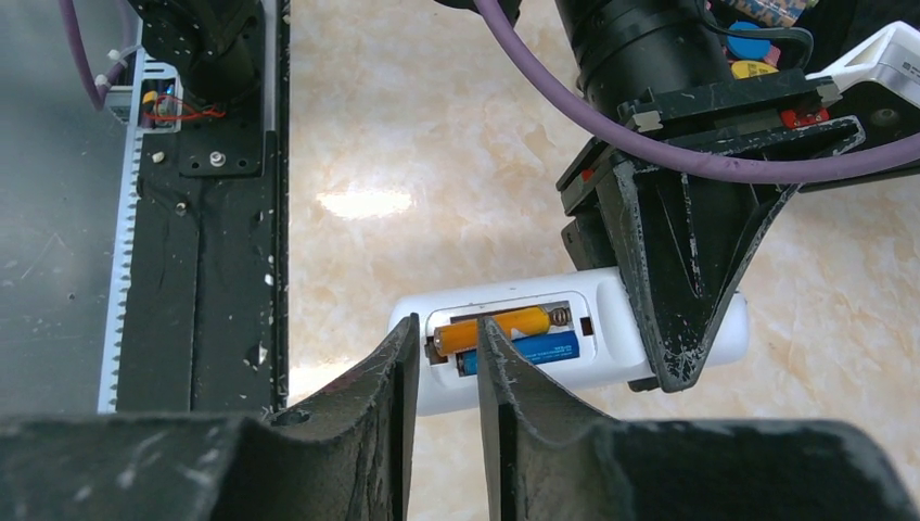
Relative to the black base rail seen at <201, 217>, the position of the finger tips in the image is lower.
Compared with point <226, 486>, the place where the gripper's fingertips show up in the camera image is higher.
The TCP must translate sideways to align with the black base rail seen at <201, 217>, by 22.0 cm left.
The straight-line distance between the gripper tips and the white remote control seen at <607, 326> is 6.4 cm.
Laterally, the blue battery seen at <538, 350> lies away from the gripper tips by 3.2 cm right.
